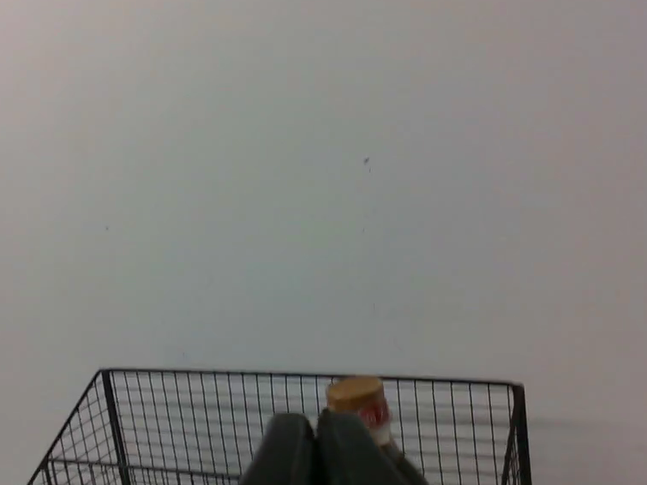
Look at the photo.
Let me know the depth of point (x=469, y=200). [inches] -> 23in
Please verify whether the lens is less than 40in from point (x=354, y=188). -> yes
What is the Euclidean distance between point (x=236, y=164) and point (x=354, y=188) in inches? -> 4in
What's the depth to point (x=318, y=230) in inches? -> 25in
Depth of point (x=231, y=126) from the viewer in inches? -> 25in
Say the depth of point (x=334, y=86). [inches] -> 23in
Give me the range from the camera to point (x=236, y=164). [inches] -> 25in
